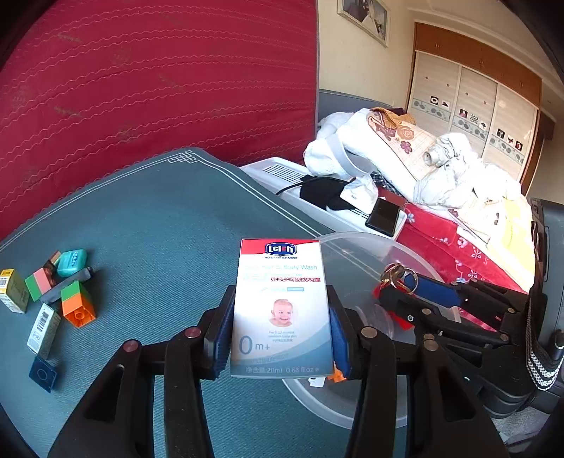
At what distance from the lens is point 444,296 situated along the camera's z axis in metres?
0.13

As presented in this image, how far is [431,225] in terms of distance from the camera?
2.951 ft

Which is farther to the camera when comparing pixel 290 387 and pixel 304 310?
pixel 290 387

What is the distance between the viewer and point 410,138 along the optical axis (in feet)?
3.20

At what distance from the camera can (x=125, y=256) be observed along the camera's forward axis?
0.785 ft

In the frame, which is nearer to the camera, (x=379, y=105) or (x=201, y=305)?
(x=201, y=305)

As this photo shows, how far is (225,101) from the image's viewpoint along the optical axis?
0.62 metres

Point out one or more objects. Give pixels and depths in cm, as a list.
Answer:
- table (169,225): 29.3 cm
- white box (282,306): 9.7 cm

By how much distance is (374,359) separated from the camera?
0.06 meters

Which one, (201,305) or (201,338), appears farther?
(201,305)

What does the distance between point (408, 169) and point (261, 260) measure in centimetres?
113.8

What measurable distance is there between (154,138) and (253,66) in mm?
457

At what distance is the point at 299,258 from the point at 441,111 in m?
4.09

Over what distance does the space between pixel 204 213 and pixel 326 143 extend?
1.473ft

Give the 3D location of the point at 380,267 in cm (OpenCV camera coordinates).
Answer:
(13.8, 4.2, 26.9)

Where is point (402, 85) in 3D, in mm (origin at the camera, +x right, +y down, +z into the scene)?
(1900, -2318, 2315)

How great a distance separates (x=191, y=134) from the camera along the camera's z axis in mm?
593

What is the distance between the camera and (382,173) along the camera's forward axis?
983 mm
